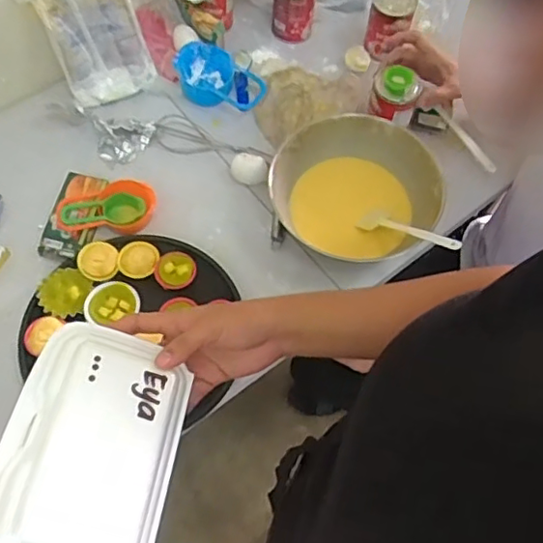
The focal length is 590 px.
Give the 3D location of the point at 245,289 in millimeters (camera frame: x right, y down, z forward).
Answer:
(-35, 25, 805)

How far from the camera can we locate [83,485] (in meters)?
0.396

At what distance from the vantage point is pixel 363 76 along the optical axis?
94.0 cm

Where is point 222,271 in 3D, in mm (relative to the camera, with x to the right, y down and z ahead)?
(-67, 2, 813)

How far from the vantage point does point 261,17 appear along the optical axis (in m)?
0.997

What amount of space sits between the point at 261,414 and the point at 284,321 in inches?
35.08

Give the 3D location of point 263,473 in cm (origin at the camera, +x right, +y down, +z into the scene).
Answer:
(-1.7, 42.7, 122.2)

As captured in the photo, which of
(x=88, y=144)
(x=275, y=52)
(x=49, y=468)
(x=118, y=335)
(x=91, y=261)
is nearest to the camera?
(x=49, y=468)

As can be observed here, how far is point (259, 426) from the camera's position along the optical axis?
4.299 feet

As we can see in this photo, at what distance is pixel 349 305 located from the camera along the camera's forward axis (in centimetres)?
49.6

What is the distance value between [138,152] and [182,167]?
0.067m

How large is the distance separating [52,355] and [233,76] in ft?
1.997

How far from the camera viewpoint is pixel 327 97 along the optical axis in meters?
0.920

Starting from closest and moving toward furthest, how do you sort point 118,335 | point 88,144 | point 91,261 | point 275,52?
point 118,335 → point 91,261 → point 88,144 → point 275,52

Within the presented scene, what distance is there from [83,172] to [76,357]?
0.499m

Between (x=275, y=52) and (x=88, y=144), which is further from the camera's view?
(x=275, y=52)

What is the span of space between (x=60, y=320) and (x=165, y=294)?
137mm

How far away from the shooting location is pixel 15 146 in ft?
2.858

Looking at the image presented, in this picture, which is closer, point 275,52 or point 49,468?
point 49,468

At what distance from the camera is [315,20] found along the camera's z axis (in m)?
0.995

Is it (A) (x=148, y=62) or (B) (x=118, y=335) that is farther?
(A) (x=148, y=62)

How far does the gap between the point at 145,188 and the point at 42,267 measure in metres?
0.175

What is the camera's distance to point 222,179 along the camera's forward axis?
880mm
